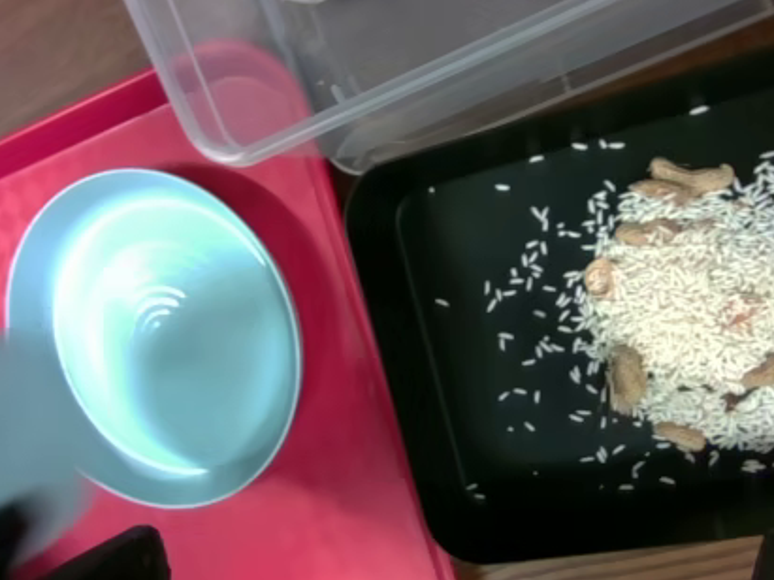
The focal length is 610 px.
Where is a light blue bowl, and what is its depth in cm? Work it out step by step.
Location: (149, 296)
Edge pixels: (81, 182), (240, 487)
Apparent size = √((240 - 81)² + (487 - 182)²) = 344 px
Real size ≈ 18.3 cm
Depth = focal length · real size / apparent size = 610 · 18.3 / 344 = 32.5 cm
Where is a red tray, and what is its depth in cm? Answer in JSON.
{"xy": [311, 571], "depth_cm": 35.0}
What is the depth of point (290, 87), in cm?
28.7
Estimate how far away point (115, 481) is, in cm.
35.1
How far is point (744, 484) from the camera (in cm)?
28.1
